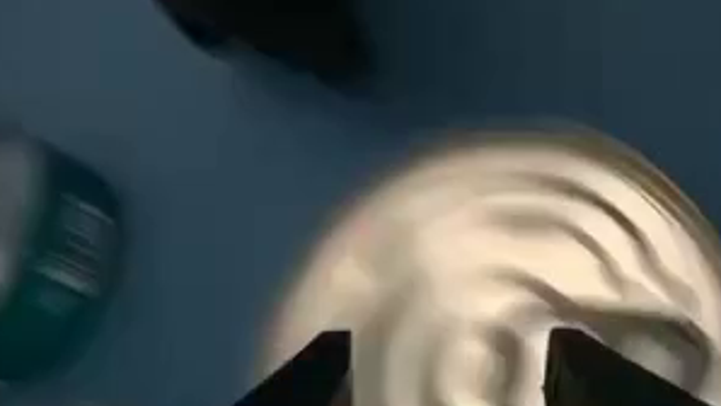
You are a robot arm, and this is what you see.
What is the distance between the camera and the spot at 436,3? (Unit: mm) 236
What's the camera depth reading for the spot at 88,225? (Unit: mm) 256
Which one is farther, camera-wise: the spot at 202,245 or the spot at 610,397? spot at 202,245
